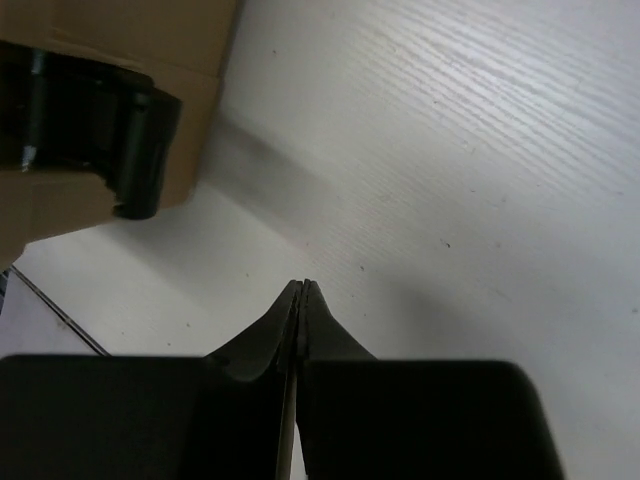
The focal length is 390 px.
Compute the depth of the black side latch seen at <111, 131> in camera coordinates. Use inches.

7.0

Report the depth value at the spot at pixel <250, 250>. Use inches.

12.4

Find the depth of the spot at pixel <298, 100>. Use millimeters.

274

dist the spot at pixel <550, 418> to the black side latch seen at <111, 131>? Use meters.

0.307

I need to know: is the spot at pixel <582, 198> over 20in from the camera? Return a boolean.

False

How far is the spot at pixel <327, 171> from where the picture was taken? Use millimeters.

277

